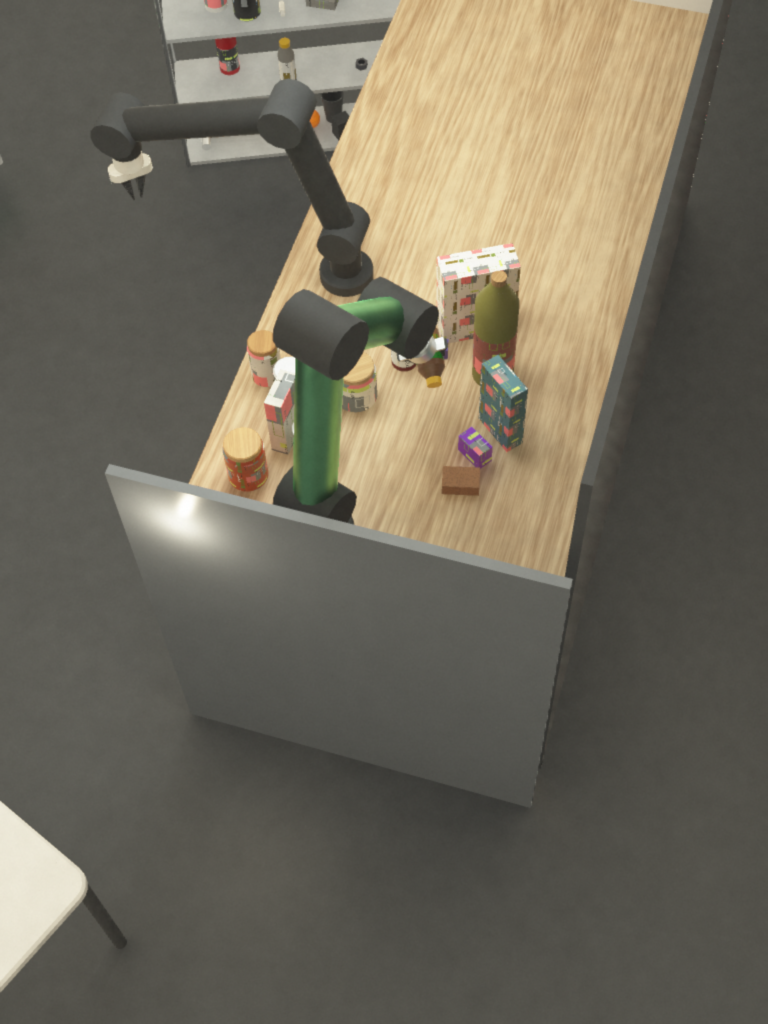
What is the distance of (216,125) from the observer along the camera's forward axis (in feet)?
9.308

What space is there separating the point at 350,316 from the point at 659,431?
1622 mm

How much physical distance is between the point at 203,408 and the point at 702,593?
138.8cm

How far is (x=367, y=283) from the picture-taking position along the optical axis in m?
3.134

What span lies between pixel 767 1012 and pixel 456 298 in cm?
162.2

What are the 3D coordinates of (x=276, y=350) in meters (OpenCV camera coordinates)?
(-0.221, -0.333, 2.944)

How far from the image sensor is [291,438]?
2920mm

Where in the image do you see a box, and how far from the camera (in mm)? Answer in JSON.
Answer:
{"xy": [281, 412], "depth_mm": 2803}

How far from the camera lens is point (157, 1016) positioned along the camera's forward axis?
301.1 cm

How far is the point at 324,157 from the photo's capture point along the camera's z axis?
2.878 metres

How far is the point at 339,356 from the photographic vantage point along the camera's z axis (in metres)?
2.322

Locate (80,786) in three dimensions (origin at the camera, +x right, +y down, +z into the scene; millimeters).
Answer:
(-697, 630, 3280)

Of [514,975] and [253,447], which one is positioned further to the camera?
[514,975]

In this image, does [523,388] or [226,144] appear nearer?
[523,388]

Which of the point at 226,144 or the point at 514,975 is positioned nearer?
the point at 514,975

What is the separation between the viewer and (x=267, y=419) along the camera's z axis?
284.3cm

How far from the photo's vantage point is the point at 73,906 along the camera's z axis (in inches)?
105.61

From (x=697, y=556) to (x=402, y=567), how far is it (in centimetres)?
133.9
